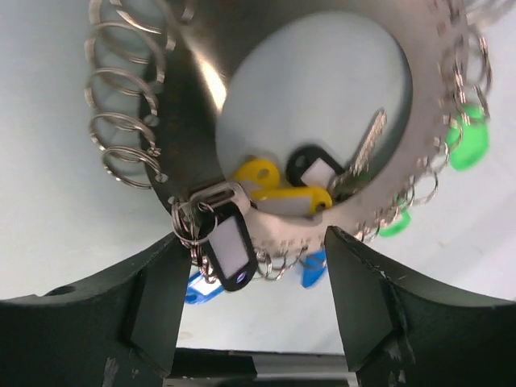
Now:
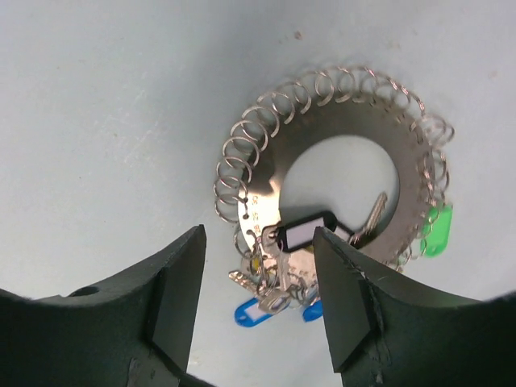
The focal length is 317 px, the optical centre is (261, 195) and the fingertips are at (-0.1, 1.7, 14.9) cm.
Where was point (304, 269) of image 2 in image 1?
[287, 238]
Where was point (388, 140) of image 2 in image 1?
[398, 18]
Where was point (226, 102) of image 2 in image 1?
out of view
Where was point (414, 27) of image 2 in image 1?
out of view
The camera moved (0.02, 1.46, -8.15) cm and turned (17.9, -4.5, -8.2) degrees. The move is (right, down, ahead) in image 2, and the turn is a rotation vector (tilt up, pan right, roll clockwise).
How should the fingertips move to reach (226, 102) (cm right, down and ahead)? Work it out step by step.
Match in image 1: out of view, so can't triangulate
Depth ≈ 18.7 cm
Right of the camera = (x − centre x) × depth / focal length = (226 − 261) × 18.7 / 317 = -2.1 cm
Down from the camera = (y − centre y) × depth / focal length = (102 − 195) × 18.7 / 317 = -5.5 cm
Offset = (right, down, depth) − fingertips = (-2.1, -5.5, 18.7) − (-0.1, 1.7, 14.9) = (-2.0, -7.2, 3.8) cm
Between the fingers? no
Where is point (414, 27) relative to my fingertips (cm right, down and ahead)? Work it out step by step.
Match in image 1: out of view, so can't triangulate
Depth ≈ 18.9 cm
Right of the camera ≈ 9.3 cm
Down from the camera ≈ -10.2 cm
Offset = (right, down, depth) − fingertips = (9.3, -10.2, 18.9) − (-0.1, 1.7, 14.9) = (9.4, -11.9, 4.0) cm
Between the fingers? no
